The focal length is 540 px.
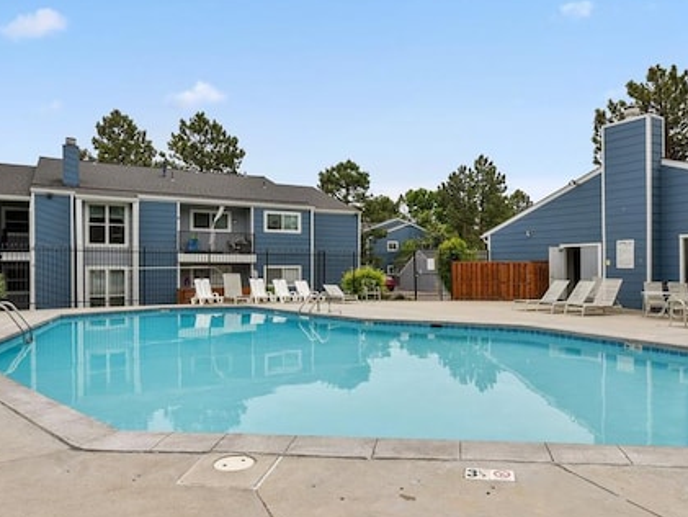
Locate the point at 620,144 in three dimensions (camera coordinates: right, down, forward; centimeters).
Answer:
(768, -315, 1469)

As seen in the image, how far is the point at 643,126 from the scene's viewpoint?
14.1 meters

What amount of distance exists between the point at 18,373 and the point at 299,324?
259 inches

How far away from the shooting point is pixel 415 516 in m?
2.58

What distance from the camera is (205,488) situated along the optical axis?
2995mm

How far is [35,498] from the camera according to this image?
2927 millimetres

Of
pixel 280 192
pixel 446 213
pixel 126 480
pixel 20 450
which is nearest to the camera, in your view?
pixel 126 480

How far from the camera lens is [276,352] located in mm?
10017

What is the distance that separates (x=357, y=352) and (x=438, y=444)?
6.26 meters

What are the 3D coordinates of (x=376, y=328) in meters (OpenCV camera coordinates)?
(0.79, 1.63, 12.69)

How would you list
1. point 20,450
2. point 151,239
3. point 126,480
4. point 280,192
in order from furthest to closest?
point 280,192 → point 151,239 → point 20,450 → point 126,480

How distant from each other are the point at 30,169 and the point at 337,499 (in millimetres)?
23249

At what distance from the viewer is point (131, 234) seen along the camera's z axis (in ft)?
65.4

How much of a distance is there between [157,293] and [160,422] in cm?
1525

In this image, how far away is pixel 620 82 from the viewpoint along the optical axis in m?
23.7

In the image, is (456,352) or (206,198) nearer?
(456,352)

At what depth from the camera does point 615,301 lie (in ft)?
48.5

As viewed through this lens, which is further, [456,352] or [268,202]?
[268,202]

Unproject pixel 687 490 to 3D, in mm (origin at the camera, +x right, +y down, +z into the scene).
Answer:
(1865, 1256, 2801)

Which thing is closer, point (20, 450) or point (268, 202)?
point (20, 450)

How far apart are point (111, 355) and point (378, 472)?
26.2 feet

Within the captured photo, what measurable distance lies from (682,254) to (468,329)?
6.58 m

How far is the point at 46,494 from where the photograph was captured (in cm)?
297
